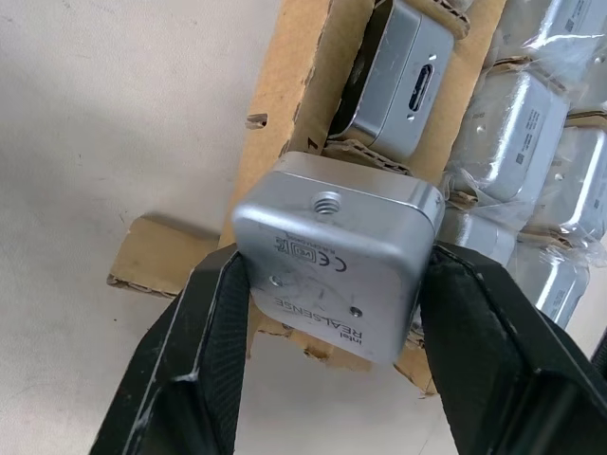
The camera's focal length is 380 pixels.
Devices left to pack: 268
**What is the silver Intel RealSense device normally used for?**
Capturing depth images

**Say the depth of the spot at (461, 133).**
Close to 11.7 centimeters.

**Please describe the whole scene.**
A black two-fingered gripper holds a silver Intel RealSense device above a plain, light grey surface. Behind it is brown cardboard packaging with another silver device in it, and more silver devices in clear plastic are on the right.

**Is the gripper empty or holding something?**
Holding something

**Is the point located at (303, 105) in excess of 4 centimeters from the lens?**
yep

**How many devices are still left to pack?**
268 devices

